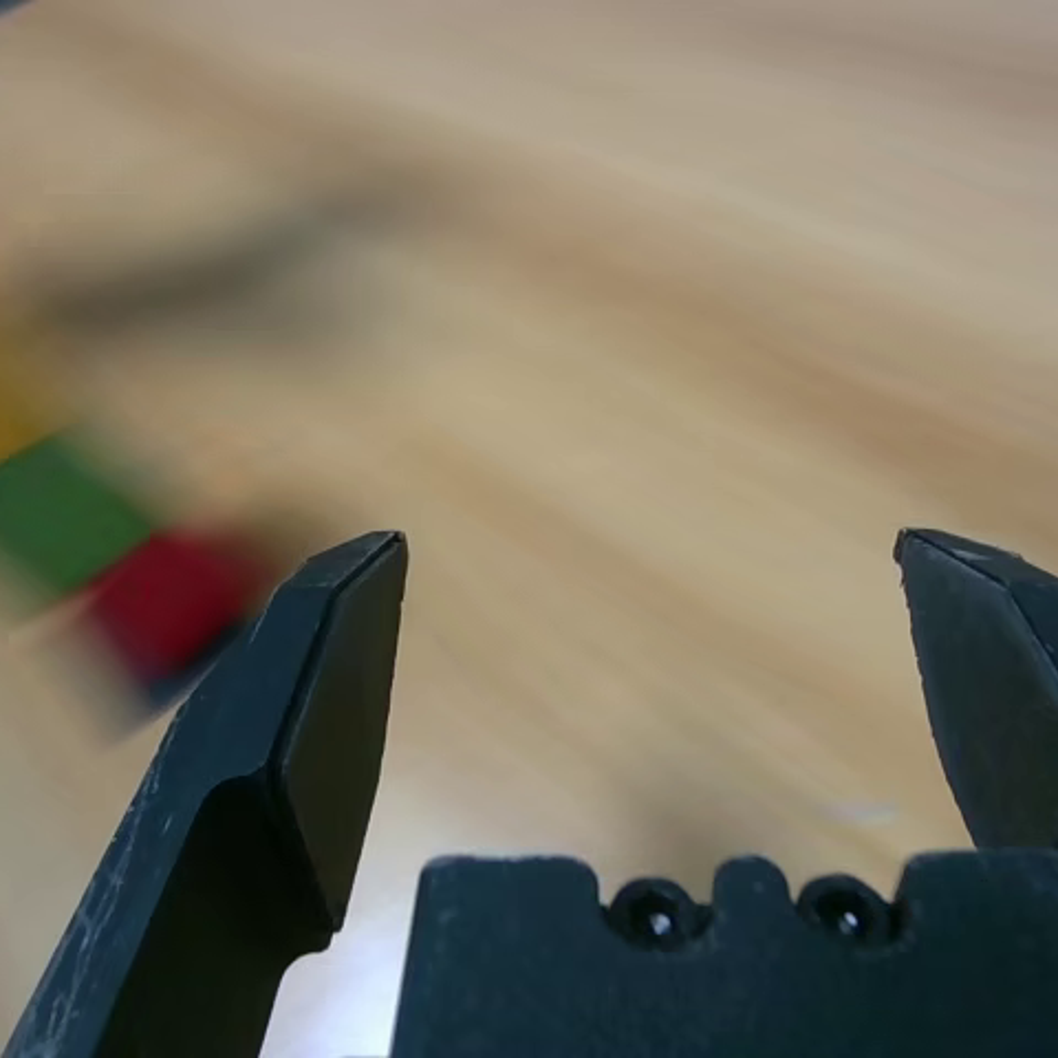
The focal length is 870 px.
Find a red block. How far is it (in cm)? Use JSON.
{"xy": [179, 594], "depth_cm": 24.8}
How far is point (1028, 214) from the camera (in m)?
0.288
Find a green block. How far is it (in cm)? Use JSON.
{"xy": [16, 512], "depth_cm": 21.2}
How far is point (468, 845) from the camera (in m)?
0.190
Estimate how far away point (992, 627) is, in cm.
9.6
